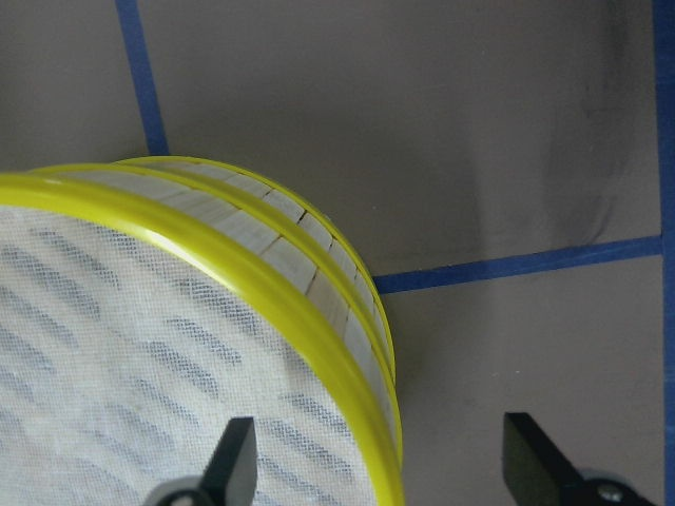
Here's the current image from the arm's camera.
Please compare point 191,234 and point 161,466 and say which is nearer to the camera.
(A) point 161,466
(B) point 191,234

(B) point 191,234

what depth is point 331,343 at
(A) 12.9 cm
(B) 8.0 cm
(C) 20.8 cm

(A) 12.9 cm

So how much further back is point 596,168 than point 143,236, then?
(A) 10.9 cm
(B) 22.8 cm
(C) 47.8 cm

(A) 10.9 cm

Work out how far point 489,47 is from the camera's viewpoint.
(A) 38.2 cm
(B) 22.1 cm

(B) 22.1 cm

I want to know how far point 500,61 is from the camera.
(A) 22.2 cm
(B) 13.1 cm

(A) 22.2 cm

